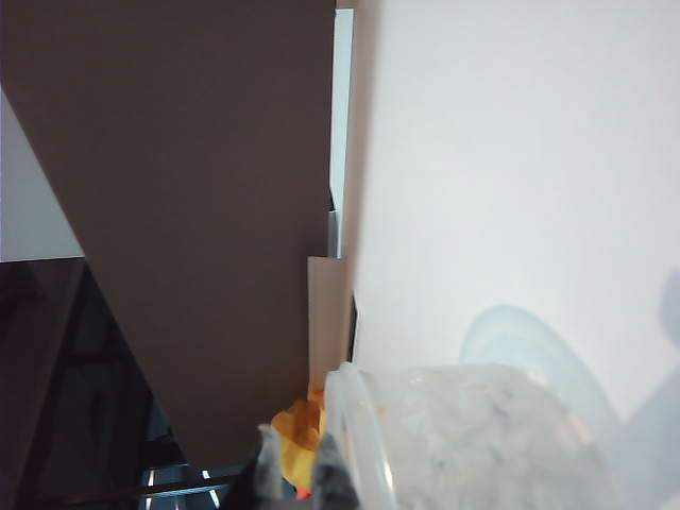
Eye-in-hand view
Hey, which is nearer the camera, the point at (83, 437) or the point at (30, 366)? The point at (30, 366).
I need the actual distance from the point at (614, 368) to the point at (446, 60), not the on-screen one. Around 0.18 meters.
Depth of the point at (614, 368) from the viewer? Around 0.14 meters.
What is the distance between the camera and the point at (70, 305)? Around 4.04 meters.
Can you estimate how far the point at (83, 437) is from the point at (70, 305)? Around 1.28 meters.
